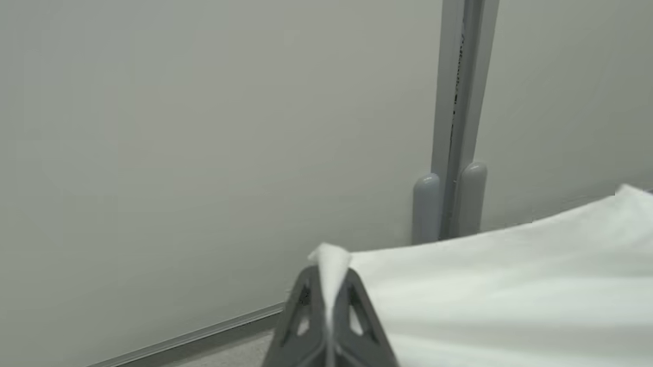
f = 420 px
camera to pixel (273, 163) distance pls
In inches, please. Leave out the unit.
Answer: 19.7
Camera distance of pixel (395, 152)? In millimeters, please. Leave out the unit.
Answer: 547
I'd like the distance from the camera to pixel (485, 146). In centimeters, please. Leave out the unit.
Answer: 58.5
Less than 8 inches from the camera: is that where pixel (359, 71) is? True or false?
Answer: false
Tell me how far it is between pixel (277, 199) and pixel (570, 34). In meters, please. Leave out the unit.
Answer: 0.414
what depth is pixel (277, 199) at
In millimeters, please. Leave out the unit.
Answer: 526
